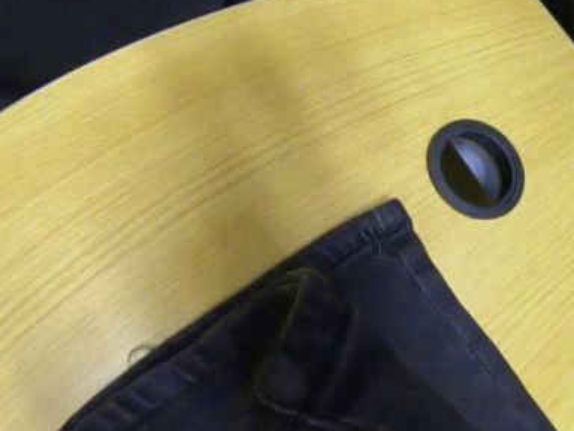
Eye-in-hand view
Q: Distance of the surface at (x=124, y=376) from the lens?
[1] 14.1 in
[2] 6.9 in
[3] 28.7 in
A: [2] 6.9 in
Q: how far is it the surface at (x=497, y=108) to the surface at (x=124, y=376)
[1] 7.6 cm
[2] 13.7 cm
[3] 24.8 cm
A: [3] 24.8 cm
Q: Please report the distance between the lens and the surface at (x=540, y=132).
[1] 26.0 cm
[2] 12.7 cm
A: [1] 26.0 cm
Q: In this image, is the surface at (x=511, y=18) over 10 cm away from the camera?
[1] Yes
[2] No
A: [1] Yes
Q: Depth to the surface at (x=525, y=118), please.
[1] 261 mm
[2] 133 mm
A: [1] 261 mm
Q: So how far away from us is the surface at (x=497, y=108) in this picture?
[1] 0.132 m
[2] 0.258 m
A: [2] 0.258 m
